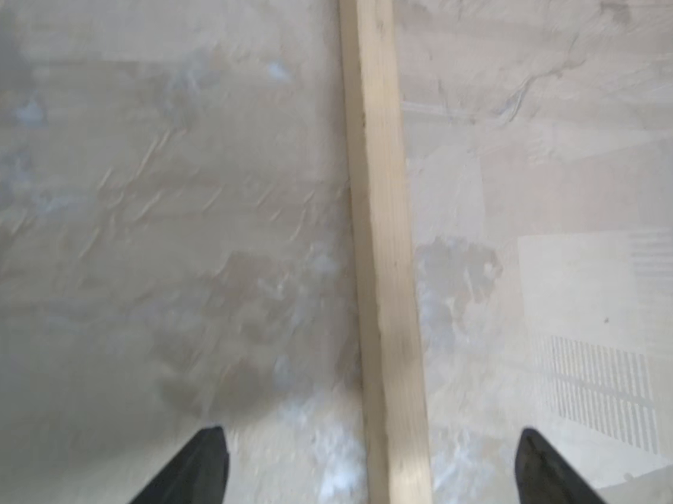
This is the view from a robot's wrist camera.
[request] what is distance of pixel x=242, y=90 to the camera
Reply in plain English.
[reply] Depth: 0.139 metres.
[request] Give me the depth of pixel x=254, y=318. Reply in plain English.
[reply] Its depth is about 0.133 metres.
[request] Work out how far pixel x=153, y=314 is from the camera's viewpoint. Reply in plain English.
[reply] I'd estimate 0.127 metres.
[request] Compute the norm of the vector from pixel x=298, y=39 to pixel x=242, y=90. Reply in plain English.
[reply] I'd say 0.029 metres.
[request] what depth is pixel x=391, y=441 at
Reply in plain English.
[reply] I'd estimate 0.133 metres.
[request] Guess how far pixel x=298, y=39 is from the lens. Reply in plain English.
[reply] 0.146 metres or so.
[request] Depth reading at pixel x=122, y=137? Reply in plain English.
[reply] The depth is 0.129 metres.
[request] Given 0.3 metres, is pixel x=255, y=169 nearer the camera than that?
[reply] Yep.
